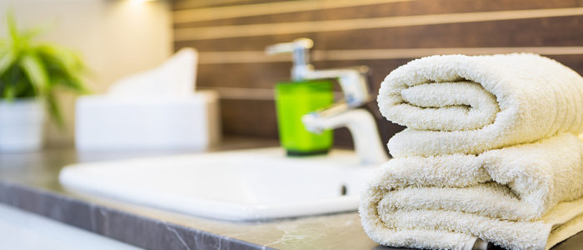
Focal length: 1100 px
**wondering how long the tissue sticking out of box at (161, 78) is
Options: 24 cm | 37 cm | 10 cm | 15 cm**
15 cm

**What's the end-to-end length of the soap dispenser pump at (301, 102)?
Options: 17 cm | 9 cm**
17 cm

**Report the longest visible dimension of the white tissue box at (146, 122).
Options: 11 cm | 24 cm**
24 cm

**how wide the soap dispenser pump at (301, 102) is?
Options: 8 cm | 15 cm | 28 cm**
8 cm

